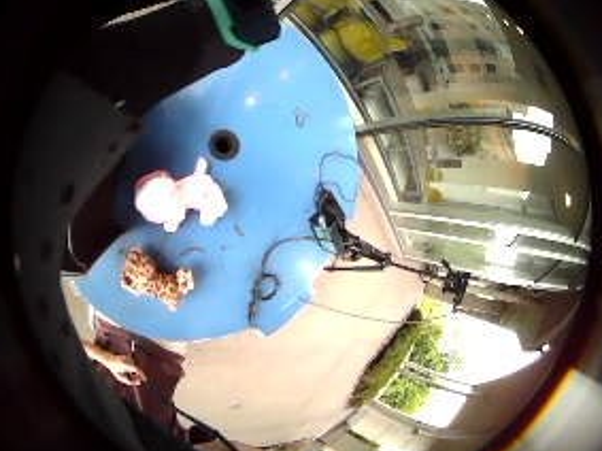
> If I'm looking through this camera, how far away is point (279, 245), in m? Round it.
0.48
> As seen in the photo, which lies farther from the camera: point (173, 111) or point (218, 335)?
point (218, 335)
> Tell me the distance from the camera to point (326, 107). Report lengths in m. Round it.
0.47
> Tell me the distance from the viewpoint to point (318, 141). Report lengths in m. Round it.
0.49
> Along the viewing direction, how far away is point (286, 284), in m? Round it.
0.52
